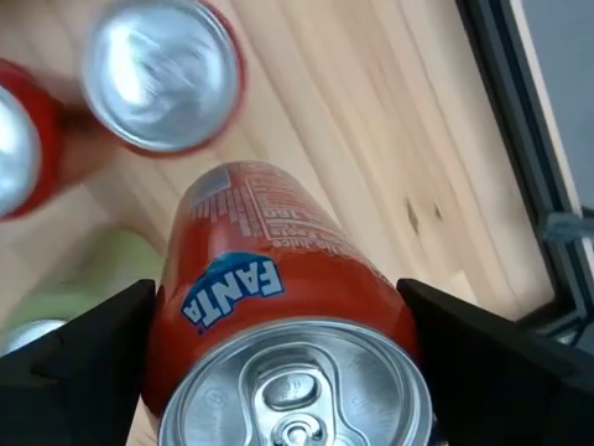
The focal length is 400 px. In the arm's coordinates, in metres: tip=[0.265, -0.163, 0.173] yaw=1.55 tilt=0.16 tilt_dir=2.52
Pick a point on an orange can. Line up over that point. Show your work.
Orange can: pixel (277, 335)
Going straight down, the gripper lands at: (283, 293)
Error right in the image: about -0.008 m
Error up in the image: about 0.009 m (as if seen from straight overhead; perspective puts the point's pixel below the landing spot)
Image right, in the arm's axes = (cos(yaw), sin(yaw)) = (cos(1.55), sin(1.55)) = (0.021, 1.000)
Image up, in the arm's axes = (-sin(yaw), cos(yaw)) = (-1.000, 0.021)
Move = error right * image right + error up * image up = -0.008 * (0.021, 1.000) + 0.009 * (-1.000, 0.021) = (-0.009, -0.008) m
New position = tip + move = (0.265, -0.163) + (-0.009, -0.008) = (0.256, -0.171) m
Distance to move = sqrt((-0.009)^2 + (-0.008)^2) = 0.012 m
Lined up to begin with (within 0.02 m)? 0.012 < 0.02, so yes
